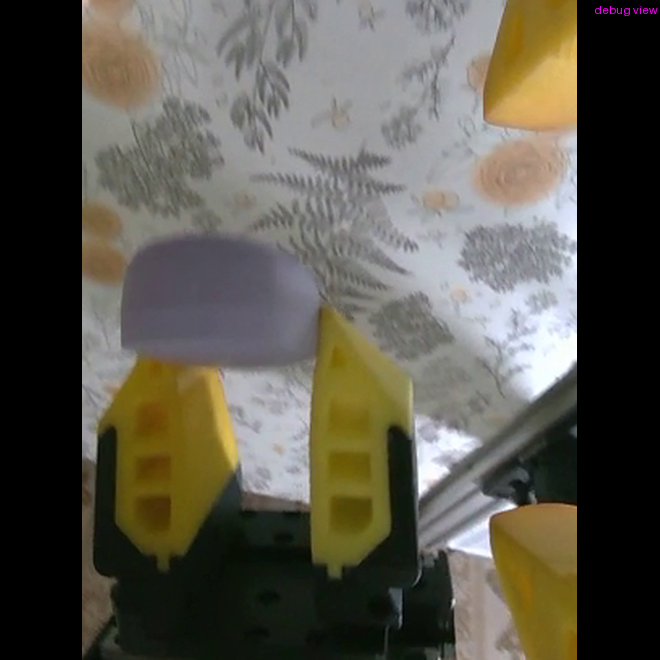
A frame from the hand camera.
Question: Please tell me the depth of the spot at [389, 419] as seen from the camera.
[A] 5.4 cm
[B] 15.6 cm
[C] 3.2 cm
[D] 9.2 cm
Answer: B

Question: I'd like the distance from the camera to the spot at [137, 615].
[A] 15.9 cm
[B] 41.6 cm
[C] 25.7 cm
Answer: A

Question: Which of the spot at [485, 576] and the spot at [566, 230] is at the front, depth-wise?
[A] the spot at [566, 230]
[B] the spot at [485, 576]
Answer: A

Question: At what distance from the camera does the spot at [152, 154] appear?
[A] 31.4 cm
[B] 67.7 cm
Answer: A

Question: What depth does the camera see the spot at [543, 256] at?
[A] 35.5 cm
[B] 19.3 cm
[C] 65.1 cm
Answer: A

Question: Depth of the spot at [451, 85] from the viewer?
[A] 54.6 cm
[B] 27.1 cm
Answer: B

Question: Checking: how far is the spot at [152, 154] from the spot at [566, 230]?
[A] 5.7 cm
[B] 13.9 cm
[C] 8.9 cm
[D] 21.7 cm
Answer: D

